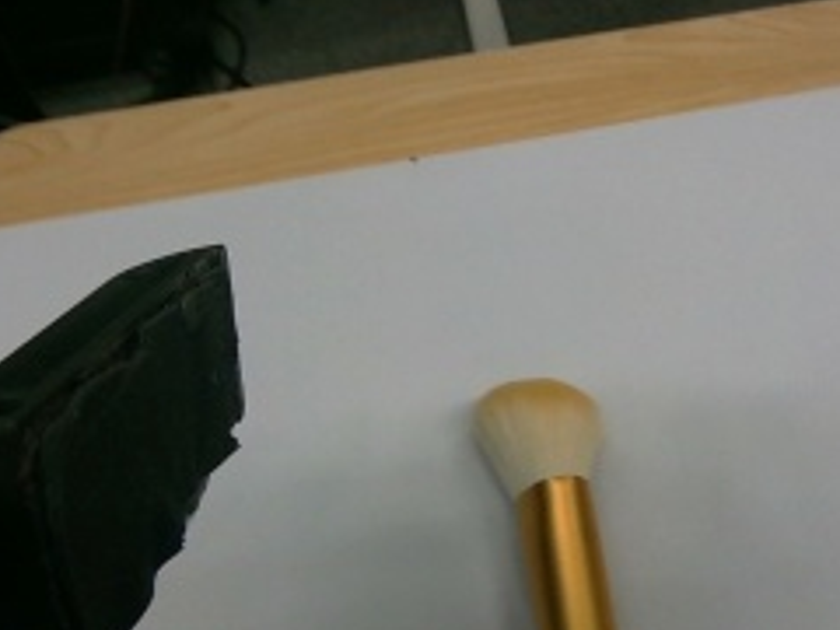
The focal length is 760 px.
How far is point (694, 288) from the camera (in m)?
0.250
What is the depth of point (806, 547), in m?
0.192
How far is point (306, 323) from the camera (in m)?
0.248
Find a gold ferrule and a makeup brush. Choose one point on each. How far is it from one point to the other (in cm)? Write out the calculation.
Gold ferrule: pixel (554, 509), depth ≈ 18.2 cm
Makeup brush: pixel (537, 414), depth ≈ 19.3 cm
Difference across the image ≈ 2.1 cm
Depth difference = 19.3 - 18.2 = 1.1 cm
Distance = √(difference across the image² + depth difference²) = √(2.1² + 1.1²) = 2.4 cm
